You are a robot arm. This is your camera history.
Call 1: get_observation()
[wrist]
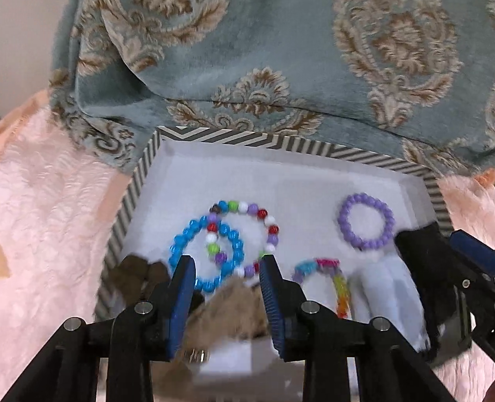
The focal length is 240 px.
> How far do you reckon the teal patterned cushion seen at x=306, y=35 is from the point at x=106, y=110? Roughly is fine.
256 mm
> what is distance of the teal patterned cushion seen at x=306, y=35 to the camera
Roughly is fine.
221 mm
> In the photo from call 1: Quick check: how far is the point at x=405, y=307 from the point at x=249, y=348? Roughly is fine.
124 mm
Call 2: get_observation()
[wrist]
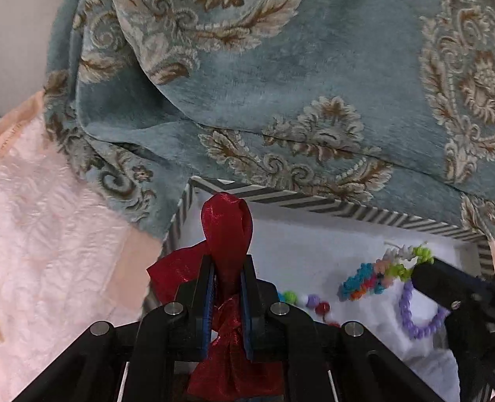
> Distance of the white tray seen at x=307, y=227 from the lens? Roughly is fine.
184 mm
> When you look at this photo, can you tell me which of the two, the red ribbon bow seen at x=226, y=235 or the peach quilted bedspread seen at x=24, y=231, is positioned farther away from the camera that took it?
The peach quilted bedspread
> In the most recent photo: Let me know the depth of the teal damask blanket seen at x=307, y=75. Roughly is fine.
179 mm
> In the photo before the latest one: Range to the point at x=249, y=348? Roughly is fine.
154 mm
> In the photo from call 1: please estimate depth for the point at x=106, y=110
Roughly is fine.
246 mm
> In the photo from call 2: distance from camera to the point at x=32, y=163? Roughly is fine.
187 mm
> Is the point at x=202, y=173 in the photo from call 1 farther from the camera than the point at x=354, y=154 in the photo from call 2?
Yes
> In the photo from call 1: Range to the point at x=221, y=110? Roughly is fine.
267 mm
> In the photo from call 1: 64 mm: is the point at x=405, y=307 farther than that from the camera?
Yes
